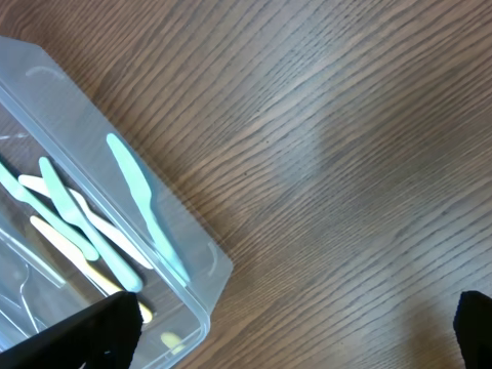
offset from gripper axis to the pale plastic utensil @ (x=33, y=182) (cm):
28.3 to the left, 7.6 down
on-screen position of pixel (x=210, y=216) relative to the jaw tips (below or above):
above
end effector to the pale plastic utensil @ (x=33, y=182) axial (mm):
250
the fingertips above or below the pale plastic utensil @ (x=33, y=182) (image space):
below
